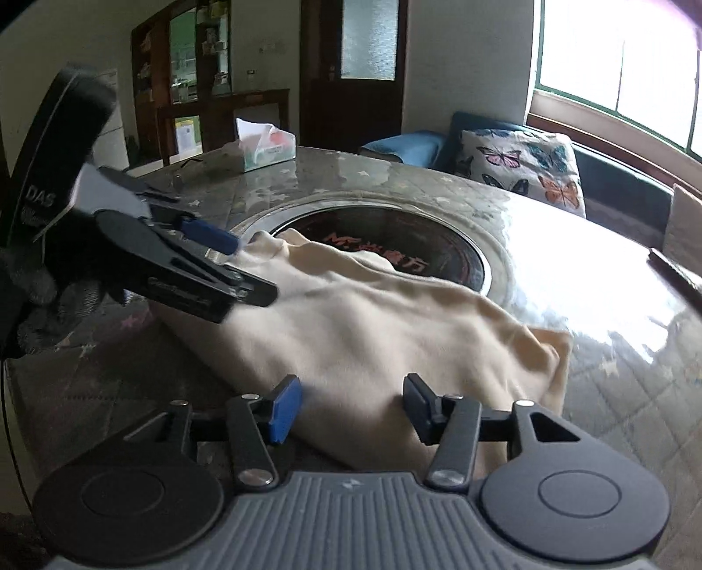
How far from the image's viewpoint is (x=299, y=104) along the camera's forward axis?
2.19 m

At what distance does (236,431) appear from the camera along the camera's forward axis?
74 mm

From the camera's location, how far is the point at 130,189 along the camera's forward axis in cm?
17.8

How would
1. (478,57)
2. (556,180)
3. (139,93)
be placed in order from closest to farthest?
1. (556,180)
2. (478,57)
3. (139,93)

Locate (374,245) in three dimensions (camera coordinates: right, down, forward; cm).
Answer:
(2.6, -6.3, 34.4)

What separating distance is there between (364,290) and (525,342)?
119mm

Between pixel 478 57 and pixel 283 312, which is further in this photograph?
pixel 478 57

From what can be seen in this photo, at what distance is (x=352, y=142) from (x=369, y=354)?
2.46 meters

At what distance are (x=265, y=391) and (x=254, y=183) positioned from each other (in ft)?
1.40

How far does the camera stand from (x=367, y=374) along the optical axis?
0.16 meters

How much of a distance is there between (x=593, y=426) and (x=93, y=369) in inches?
14.40

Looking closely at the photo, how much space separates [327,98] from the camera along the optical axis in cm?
222.0

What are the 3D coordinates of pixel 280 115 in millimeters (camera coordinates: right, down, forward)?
(-569, -1524, 2271)

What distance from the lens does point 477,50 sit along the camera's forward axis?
4.488 feet

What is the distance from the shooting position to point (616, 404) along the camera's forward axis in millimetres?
176

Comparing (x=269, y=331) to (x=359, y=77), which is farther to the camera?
(x=359, y=77)

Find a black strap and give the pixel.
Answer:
(39, 193)

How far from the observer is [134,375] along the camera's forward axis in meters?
0.19
